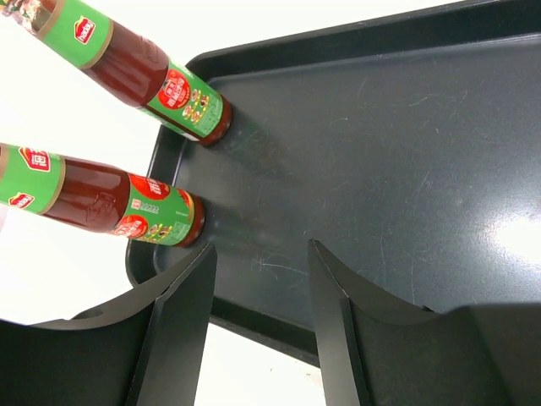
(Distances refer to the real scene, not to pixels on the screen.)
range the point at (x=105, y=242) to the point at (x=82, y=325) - 36.2 centimeters.
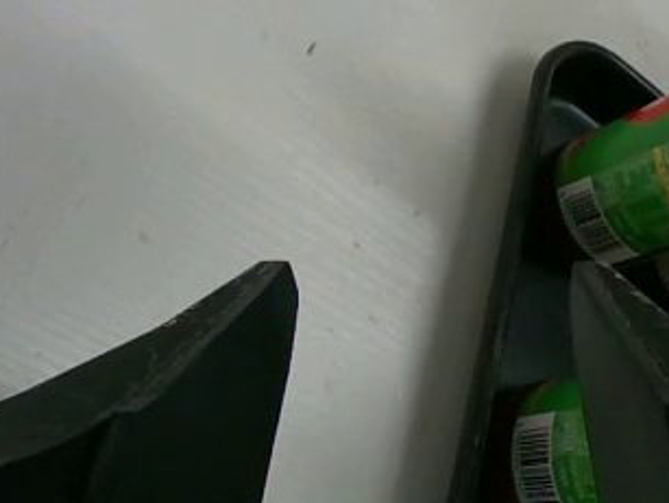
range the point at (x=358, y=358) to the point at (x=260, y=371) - 13.0 centimeters.
